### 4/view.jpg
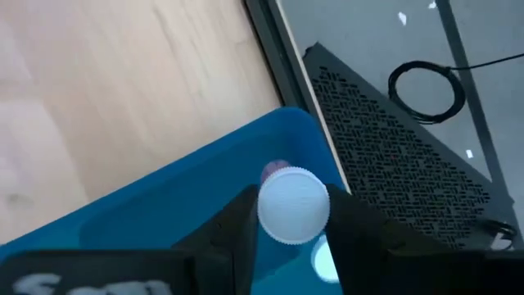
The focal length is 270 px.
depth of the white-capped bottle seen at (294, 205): 0.09 metres
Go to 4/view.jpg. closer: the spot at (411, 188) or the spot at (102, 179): the spot at (102, 179)
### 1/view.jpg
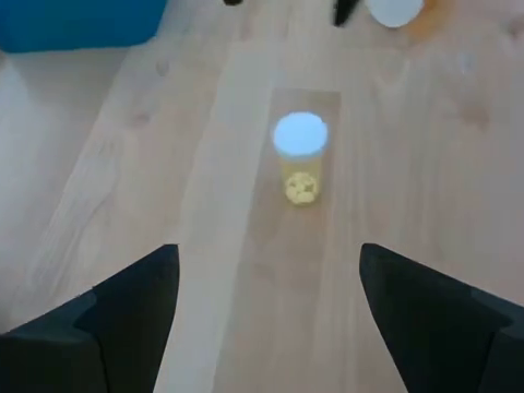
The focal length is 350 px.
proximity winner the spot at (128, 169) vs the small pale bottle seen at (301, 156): the small pale bottle seen at (301, 156)
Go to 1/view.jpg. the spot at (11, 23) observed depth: 0.29 metres
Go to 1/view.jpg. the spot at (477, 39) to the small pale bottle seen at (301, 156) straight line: 0.19 metres
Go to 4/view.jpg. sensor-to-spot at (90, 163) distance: 0.19 metres
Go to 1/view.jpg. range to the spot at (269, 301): 0.20 metres
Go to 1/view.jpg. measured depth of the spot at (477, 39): 0.26 metres
